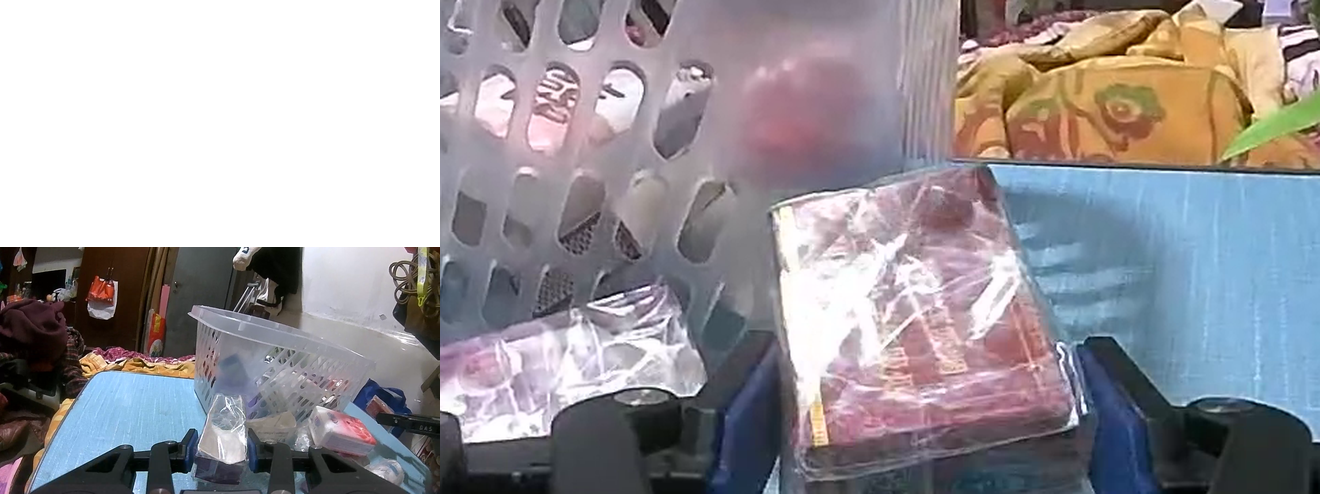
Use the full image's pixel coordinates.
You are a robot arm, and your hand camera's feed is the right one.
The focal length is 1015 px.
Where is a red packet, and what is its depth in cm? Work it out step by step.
Position in the image: (923, 365)
Edge pixels: (787, 371), (1051, 327)
Size in pixels = sqrt((1051 - 787)**2 + (371 - 327)**2) = 268 px
Actual size ~ 3.4 cm
Depth = focal length * actual size / size in pixels = 1015 * 3.4 / 268 = 12.9 cm
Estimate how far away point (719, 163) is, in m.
0.23
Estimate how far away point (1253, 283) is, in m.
0.28
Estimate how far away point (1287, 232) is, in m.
0.30
